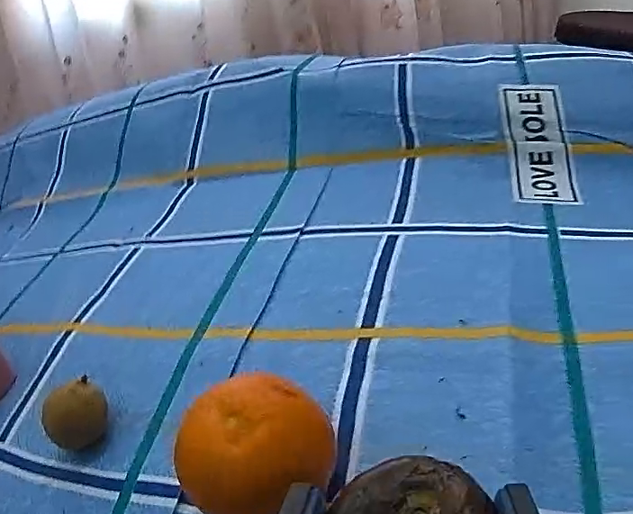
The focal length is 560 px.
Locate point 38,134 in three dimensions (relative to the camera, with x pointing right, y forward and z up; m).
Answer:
(-0.269, 0.478, 0.126)

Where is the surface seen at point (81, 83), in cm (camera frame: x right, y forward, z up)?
(-51.6, 109.0, 39.1)

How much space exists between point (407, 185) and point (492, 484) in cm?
19.8

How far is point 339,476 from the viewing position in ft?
0.51

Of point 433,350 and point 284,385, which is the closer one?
point 284,385

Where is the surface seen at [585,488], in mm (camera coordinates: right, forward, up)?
(74, 130, -63)

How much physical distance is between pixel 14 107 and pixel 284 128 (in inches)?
36.43

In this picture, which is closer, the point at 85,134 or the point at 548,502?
the point at 548,502

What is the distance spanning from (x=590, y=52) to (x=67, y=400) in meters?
0.35

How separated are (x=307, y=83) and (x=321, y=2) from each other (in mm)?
1175

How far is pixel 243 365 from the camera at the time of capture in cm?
21.1

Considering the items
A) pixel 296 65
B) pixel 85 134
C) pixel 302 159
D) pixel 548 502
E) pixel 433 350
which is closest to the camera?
pixel 548 502

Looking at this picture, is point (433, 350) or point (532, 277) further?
point (532, 277)

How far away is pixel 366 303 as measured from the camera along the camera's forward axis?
22.6 cm

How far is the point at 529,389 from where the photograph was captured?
0.17 metres

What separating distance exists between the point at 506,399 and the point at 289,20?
4.513ft

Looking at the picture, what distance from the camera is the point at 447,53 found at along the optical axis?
0.35 meters

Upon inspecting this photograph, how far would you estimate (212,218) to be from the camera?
32.8 cm

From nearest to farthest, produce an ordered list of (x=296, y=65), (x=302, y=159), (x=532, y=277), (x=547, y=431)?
(x=547, y=431), (x=532, y=277), (x=302, y=159), (x=296, y=65)

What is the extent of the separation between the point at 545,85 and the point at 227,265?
0.21 m

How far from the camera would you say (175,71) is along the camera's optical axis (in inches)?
49.64

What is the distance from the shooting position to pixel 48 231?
39.3cm

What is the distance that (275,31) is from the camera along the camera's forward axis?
1373mm
